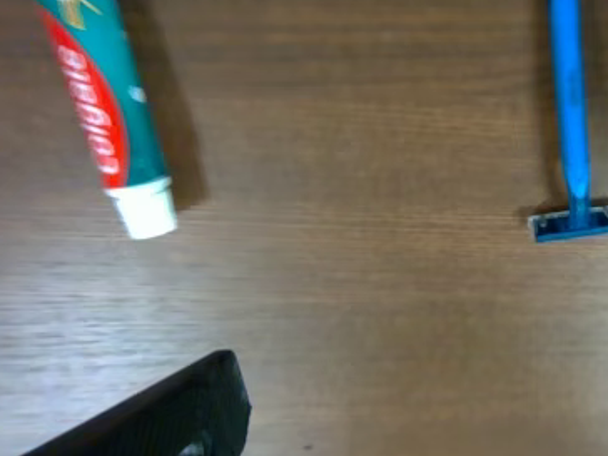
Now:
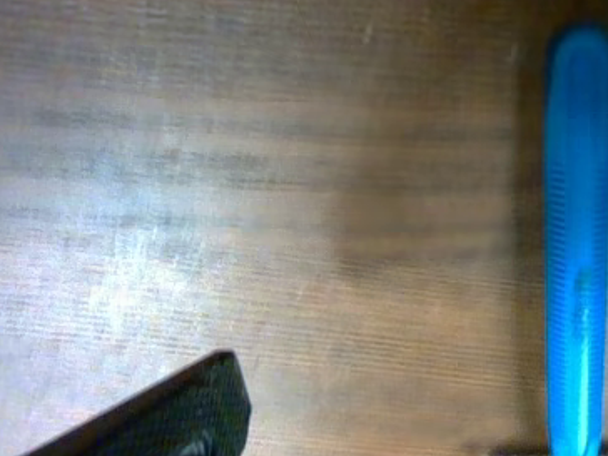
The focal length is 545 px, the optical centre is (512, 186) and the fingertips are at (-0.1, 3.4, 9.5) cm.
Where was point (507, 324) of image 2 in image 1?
[536, 127]
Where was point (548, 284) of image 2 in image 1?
[556, 86]
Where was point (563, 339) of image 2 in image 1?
[565, 108]
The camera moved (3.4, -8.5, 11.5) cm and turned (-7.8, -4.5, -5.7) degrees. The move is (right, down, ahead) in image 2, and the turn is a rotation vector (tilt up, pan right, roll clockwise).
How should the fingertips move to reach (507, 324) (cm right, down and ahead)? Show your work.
Match in image 1: (536, 127)
Lens distortion: small
With the camera's turn undone = (536, 127) rotated by (7.8, 4.5, 5.7) degrees = (590, 55)
Shift in y = 55 − 324 = -269 px
Pixels from centre = 55 − 186 = -131 px
Depth = (focal length × move down − pixels from centre × move ahead) ÷ shift = (545 × (-8.5) − (-131) × 11.5) ÷ (-269) = (-4632.5 − (-1506.5)) ÷ (-269) = -3126 ÷ (-269) = 11.6 cm
Right of the camera = (x − centre x) × depth ÷ focal length = (507 − 512) × 11.6 ÷ 545 = -0.1 cm
Down from the camera = (y − centre y) × depth ÷ focal length = (324 − 186) × 11.6 ÷ 545 = 2.9 cm
From the fingertips = (right, down, depth) − fingertips = (-0.1, 2.9, 11.6) − (-0.1, 3.4, 9.5) = (0.0, -0.5, 2.1) cm
If I closed now, would that point be between the fingertips? no
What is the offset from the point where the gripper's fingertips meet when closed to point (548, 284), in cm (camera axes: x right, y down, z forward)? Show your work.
Match in image 1: (556, 86)
Lens distortion: small
With the camera's turn undone = (556, 86) rotated by (7.8, 4.5, 5.7) degrees = (616, 13)
Shift in y = 13 − 284 = -271 px
Pixels from centre = 13 − 186 = -173 px
Depth = (focal length × move down − pixels from centre × move ahead) ÷ shift = (545 × (-8.5) − (-173) × 11.5) ÷ (-271) = (-4632.5 − (-1989.5)) ÷ (-271) = -2643 ÷ (-271) = 9.8 cm
Right of the camera = (x − centre x) × depth ÷ focal length = (548 − 512) × 9.8 ÷ 545 = 0.6 cm
Down from the camera = (y − centre y) × depth ÷ focal length = (284 − 186) × 9.8 ÷ 545 = 1.8 cm
From the fingertips = (right, down, depth) − fingertips = (0.6, 1.8, 9.8) − (-0.1, 3.4, 9.5) = (0.7, -1.6, 0.3) cm
If I closed now, would that point be between the fingertips? maybe
